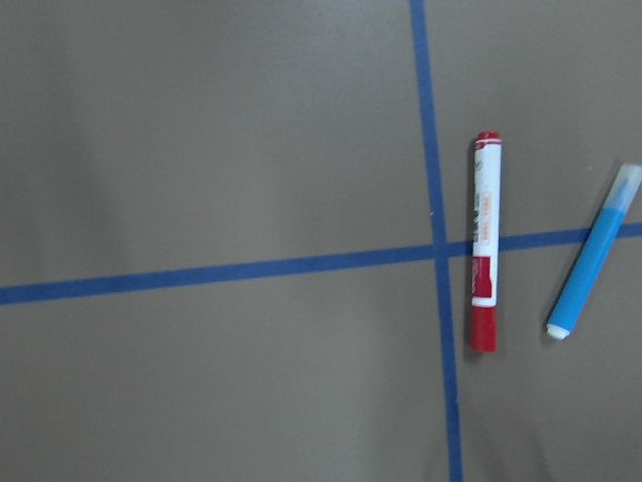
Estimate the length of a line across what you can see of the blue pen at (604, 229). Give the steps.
Real size ≈ 13.5 cm
Edge pixels: (554, 338), (635, 164)
Size in pixels = √((635 − 554)² + (338 − 164)²) = 192 px
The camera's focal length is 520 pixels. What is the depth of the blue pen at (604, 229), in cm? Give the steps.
Distance from the camera = focal length × real size / size in pixels = 520 × 13.5 / 192 = 36.6 cm
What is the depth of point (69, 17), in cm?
28.4
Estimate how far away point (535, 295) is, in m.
0.36
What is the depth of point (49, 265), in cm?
28.9
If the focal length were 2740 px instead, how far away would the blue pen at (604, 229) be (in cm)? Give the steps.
Distance from the camera = focal length × real size / size in pixels = 2740 × 13.5 / 192 = 192.7 cm
